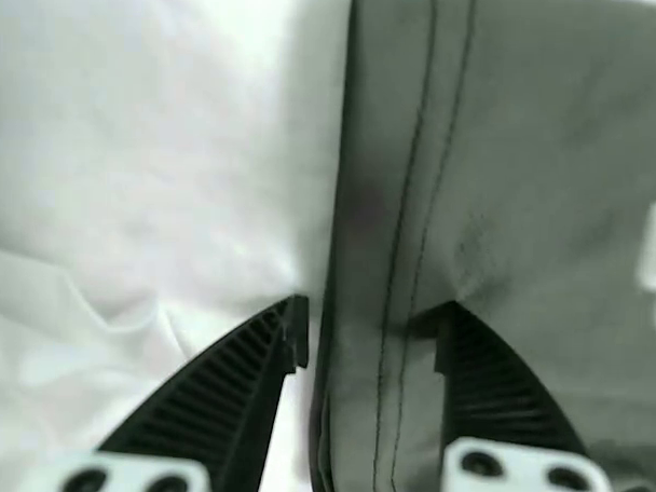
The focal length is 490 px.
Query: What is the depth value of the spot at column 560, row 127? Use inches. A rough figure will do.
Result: Its depth is about 4 in.
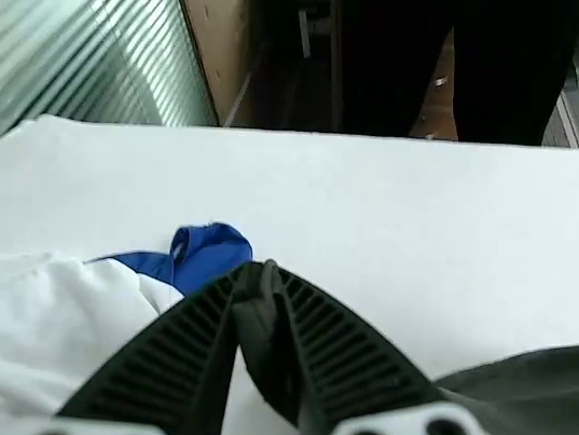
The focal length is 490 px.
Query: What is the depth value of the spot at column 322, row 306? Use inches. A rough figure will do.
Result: Its depth is about 4 in.
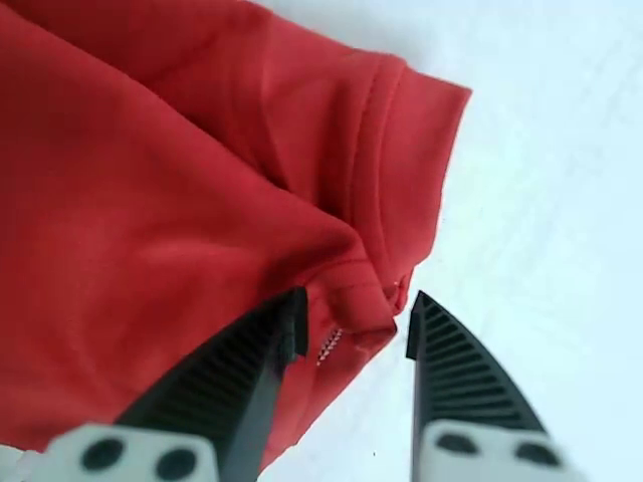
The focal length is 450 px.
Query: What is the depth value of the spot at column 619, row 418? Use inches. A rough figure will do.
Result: Its depth is about 7 in.
